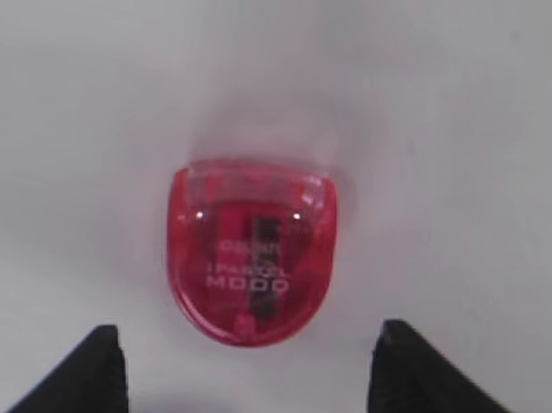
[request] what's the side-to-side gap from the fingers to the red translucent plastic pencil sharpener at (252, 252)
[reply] The off-center distance of the red translucent plastic pencil sharpener at (252, 252) from the gripper centerline is 0.002 m right.
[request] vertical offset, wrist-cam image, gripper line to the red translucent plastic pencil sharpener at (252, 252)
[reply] The gripper's vertical error to the red translucent plastic pencil sharpener at (252, 252), expressed in its own frame, is 0.008 m up.
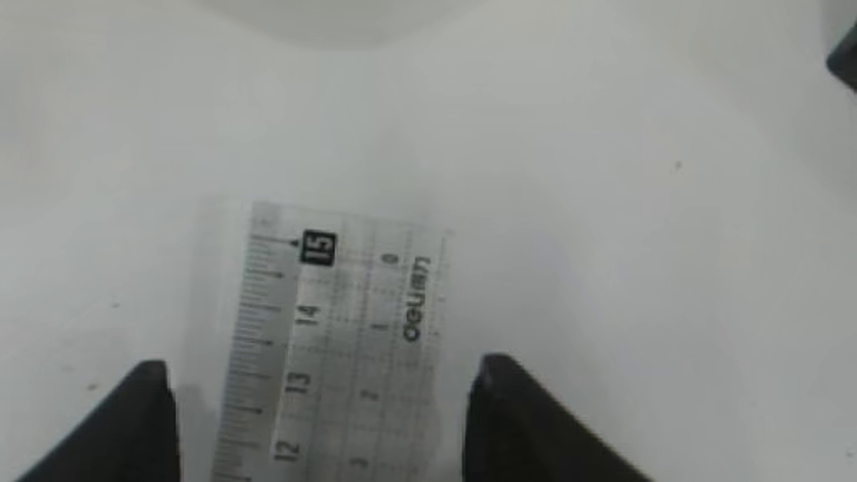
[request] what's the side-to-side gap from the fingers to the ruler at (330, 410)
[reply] The off-center distance of the ruler at (330, 410) from the gripper centerline is 0.002 m right.
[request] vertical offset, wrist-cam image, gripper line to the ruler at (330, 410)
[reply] The gripper's vertical error to the ruler at (330, 410), expressed in its own frame, is 0.010 m down.
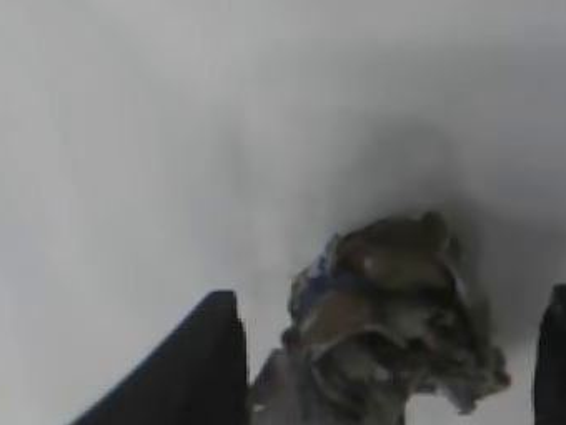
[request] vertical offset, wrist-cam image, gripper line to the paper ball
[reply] The gripper's vertical error to the paper ball, expressed in its own frame, is 0.002 m down.
